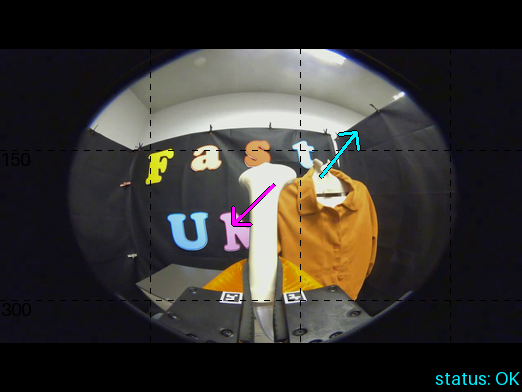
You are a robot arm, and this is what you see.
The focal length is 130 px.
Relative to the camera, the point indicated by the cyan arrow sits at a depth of 76.3 cm.
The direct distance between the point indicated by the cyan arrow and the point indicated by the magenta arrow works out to 129.3 cm.
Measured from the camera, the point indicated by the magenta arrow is 89.0 cm away.
